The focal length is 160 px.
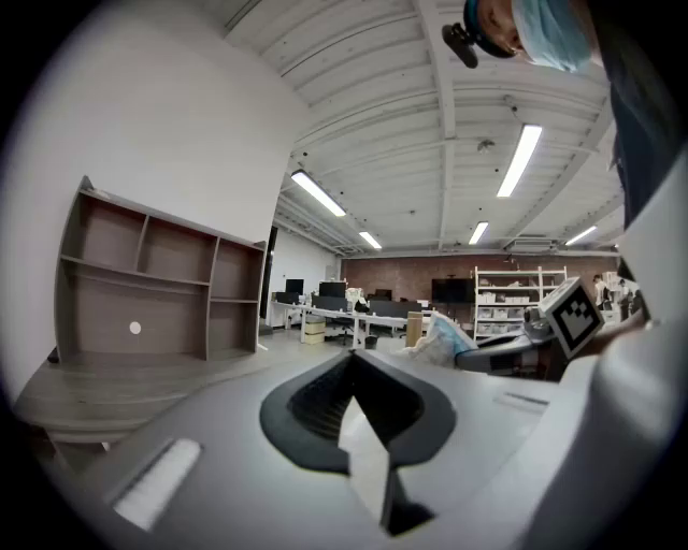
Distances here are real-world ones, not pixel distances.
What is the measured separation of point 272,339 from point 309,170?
3.14 meters

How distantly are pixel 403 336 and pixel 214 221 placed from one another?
430.3 cm

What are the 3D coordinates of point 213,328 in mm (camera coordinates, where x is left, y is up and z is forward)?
(656, -268, 653)

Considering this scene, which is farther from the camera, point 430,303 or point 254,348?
point 430,303

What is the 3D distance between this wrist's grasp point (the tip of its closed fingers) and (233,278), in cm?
88.9

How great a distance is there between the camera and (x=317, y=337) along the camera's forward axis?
316.8 cm

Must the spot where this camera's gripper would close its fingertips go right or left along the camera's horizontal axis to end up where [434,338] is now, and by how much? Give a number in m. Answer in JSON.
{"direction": "right", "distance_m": 0.113}

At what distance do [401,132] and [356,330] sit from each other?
2758 millimetres

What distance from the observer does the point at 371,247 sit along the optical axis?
5193 millimetres

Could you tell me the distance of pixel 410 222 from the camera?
3501 mm

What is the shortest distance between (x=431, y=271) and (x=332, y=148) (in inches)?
162.92

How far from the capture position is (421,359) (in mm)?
193

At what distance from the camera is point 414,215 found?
3.15m

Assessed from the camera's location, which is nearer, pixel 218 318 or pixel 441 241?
pixel 218 318

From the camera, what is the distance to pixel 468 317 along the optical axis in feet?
12.53

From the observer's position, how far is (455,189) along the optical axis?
2160mm

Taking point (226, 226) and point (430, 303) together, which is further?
point (430, 303)

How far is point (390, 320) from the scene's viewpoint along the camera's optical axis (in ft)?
7.24

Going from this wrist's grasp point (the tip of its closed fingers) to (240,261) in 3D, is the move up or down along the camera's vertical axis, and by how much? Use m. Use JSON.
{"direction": "up", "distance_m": 0.123}

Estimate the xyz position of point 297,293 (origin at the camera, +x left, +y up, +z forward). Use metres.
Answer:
(1.014, -0.411, 3.302)

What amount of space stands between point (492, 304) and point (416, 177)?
11.994 feet

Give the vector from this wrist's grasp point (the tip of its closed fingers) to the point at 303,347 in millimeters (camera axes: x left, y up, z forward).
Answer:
(785, -1306, 2694)

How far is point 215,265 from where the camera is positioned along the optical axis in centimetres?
67.5

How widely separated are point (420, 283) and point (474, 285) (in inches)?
60.37

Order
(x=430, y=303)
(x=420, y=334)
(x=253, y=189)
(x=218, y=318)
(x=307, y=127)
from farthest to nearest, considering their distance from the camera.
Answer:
(x=430, y=303) → (x=420, y=334) → (x=307, y=127) → (x=253, y=189) → (x=218, y=318)

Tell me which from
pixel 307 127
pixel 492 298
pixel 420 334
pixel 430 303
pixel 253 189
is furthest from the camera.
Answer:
pixel 430 303

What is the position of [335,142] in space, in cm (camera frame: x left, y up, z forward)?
(11.9, 160.9, 165.4)
